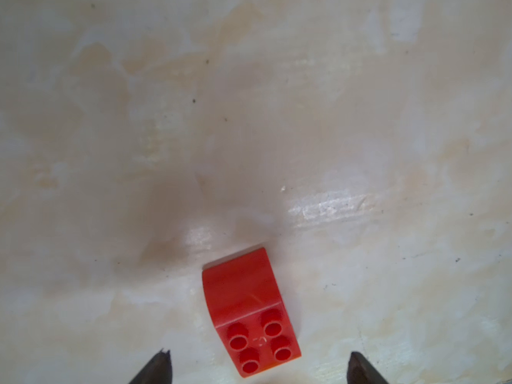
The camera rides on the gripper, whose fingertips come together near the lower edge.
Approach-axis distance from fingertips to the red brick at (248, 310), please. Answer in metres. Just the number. 0.022
